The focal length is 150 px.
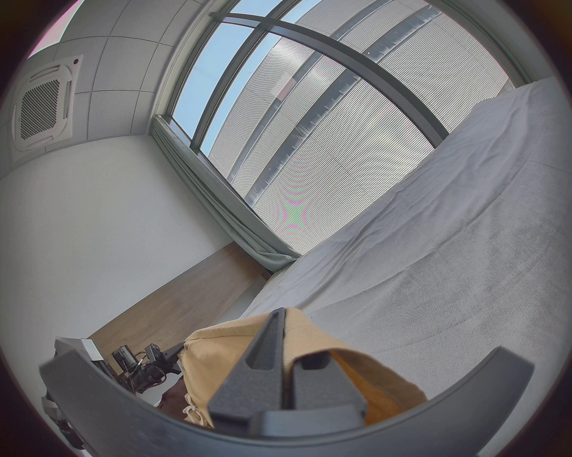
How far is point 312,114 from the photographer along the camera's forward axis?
91.5cm

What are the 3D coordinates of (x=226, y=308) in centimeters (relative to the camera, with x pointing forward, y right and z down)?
(95.8, -40.5, 54.9)

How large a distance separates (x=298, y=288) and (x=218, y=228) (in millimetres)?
1041

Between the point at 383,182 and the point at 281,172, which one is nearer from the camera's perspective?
the point at 383,182

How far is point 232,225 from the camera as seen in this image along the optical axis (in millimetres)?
1264

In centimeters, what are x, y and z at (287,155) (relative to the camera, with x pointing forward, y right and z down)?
(108.4, 2.2, -55.0)

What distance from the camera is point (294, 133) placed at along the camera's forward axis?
101.1cm

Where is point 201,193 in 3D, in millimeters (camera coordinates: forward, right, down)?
(1327, -780, -334)

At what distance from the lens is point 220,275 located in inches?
43.11

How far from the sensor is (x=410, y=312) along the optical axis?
0.535ft

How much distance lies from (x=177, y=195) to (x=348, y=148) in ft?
5.03

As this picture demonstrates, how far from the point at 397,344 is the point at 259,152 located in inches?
52.74

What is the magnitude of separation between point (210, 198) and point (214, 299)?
0.84 metres

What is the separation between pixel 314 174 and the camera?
1.05 m

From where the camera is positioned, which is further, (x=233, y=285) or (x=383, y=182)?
(x=233, y=285)

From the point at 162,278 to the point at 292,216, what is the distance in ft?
3.42

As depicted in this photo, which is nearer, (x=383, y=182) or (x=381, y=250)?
(x=381, y=250)

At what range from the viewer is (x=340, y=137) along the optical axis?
2.954 ft

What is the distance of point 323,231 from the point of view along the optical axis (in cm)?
113.8

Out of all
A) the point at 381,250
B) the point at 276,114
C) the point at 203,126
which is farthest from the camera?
the point at 203,126

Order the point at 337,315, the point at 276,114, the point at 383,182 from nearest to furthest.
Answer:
the point at 337,315, the point at 383,182, the point at 276,114

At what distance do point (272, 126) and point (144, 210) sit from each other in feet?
4.09

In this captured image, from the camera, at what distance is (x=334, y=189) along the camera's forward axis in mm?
1020
